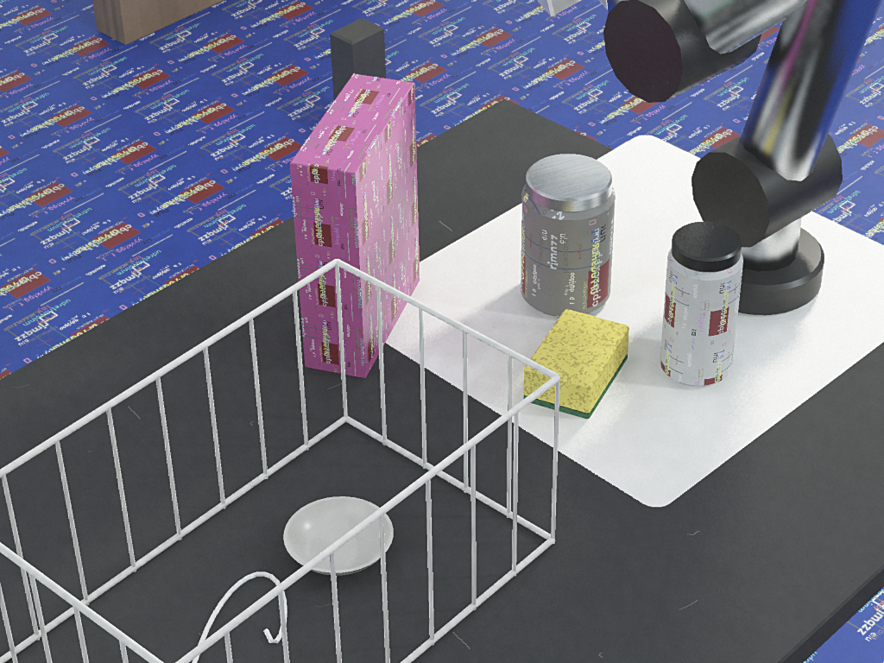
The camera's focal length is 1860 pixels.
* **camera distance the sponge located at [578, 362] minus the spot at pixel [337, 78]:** -1.55 metres.
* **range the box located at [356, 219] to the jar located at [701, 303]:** 0.30 metres.
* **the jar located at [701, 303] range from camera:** 1.60 metres.
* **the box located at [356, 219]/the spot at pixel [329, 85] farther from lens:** The spot at pixel [329, 85].
